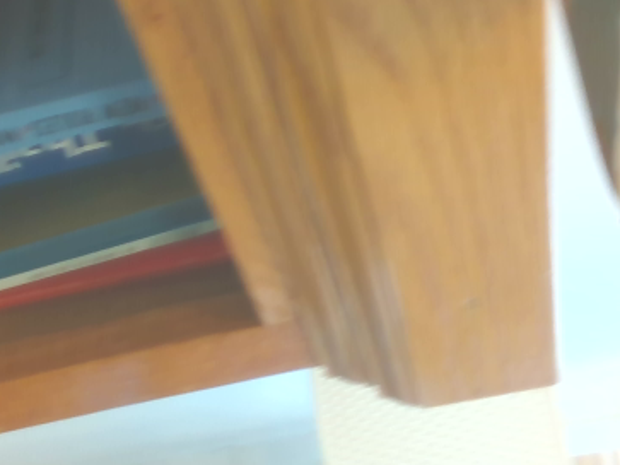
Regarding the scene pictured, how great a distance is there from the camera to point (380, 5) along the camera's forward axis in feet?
0.851

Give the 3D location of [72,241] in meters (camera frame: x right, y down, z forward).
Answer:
(-0.098, 0.004, 0.421)

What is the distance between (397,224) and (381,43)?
0.245ft

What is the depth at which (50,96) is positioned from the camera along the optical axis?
1.217 ft

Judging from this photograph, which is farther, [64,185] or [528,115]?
[64,185]

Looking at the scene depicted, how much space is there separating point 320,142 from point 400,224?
0.139 ft

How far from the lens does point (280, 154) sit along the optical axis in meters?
0.316

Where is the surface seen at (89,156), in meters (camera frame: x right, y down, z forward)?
(-0.089, -0.031, 0.413)

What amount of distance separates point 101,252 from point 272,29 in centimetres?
18.7

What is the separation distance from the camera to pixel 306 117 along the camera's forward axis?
0.968 ft

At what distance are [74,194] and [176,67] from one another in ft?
0.503

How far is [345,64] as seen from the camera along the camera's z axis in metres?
0.273

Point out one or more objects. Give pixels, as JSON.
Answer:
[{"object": "wooden side panel", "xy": [371, 135]}]

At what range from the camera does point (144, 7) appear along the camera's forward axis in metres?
0.271

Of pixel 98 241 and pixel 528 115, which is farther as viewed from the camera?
pixel 98 241

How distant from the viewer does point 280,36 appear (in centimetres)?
27.1

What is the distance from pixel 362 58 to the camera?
10.74 inches
